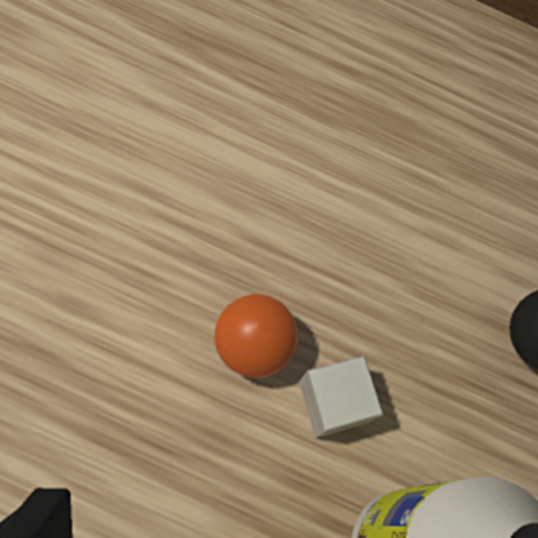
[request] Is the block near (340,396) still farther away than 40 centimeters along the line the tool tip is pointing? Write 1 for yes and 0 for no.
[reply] 0
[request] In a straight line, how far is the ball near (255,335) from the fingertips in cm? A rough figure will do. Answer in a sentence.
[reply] I estimate 23 centimeters.
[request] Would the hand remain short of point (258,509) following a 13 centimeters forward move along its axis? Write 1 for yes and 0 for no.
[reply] 1
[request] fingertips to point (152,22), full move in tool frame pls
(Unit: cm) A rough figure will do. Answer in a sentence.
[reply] Shift 13 centimeters to the left, 18 centimeters up and 39 centimeters forward.
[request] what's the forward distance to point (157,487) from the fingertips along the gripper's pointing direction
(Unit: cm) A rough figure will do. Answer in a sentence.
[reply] That'd be 22 centimeters.
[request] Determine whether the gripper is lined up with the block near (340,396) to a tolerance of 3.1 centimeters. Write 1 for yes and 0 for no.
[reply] 0
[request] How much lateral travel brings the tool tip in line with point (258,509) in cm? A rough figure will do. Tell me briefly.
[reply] 3 centimeters to the left.
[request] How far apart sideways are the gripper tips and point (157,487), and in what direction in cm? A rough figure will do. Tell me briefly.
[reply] 9 centimeters to the left to line up with point (157,487).
